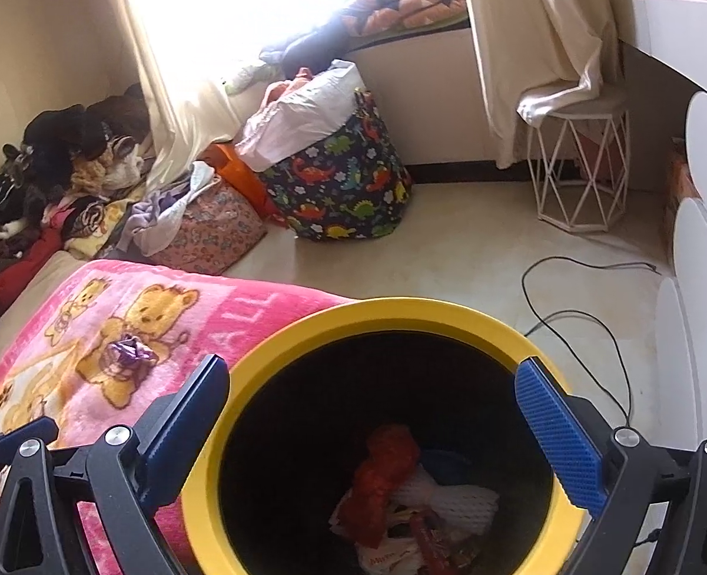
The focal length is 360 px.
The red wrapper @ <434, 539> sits 30.2 centimeters from the camera.
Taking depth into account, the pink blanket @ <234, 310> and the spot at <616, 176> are 116.3 centimeters apart.
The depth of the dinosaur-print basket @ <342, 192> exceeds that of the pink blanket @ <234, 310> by 77.8 centimeters.
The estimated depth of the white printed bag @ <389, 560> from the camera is 31.3 centimeters.
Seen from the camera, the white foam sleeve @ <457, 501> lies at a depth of 31.2 centimeters.
